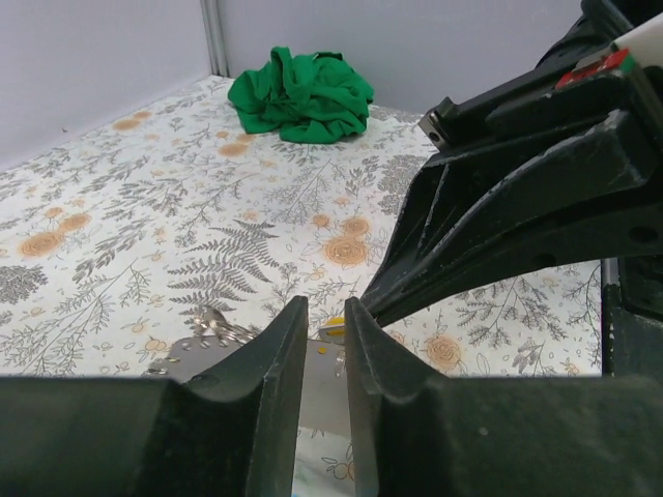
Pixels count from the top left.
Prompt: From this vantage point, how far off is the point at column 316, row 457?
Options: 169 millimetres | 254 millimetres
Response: 254 millimetres

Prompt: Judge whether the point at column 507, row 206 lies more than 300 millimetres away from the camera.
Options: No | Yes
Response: No

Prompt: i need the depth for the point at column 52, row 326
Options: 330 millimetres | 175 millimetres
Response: 330 millimetres

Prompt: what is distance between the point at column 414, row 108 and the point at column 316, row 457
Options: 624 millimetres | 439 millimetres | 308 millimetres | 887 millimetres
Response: 624 millimetres

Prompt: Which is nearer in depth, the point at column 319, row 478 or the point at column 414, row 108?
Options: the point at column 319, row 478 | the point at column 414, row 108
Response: the point at column 319, row 478

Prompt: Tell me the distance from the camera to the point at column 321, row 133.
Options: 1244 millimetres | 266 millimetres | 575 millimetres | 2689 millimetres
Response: 575 millimetres

